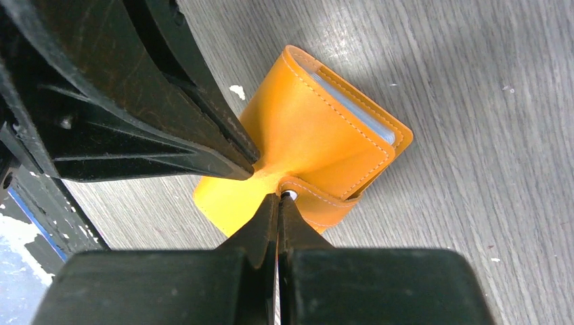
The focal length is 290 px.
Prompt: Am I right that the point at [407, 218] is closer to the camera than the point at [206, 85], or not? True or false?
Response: False.

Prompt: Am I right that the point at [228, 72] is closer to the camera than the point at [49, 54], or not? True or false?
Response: False.

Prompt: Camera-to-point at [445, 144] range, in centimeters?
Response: 14.3 cm.

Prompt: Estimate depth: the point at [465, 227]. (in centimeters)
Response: 15.7 cm.

